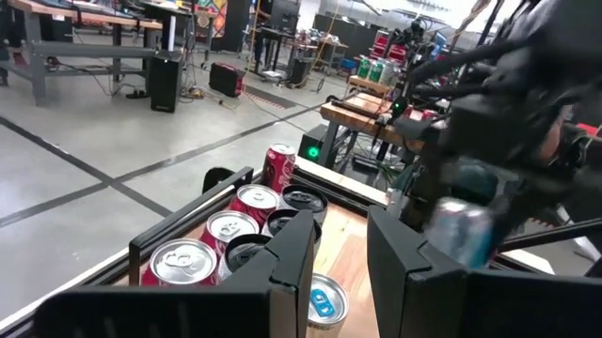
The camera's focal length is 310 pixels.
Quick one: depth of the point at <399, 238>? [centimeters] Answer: 7.9cm
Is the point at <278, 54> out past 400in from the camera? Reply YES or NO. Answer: NO
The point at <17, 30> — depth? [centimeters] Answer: 289.3cm
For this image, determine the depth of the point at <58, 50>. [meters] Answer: 2.763m
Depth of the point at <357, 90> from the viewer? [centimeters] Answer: 214.1cm
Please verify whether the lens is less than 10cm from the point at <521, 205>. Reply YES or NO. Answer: NO
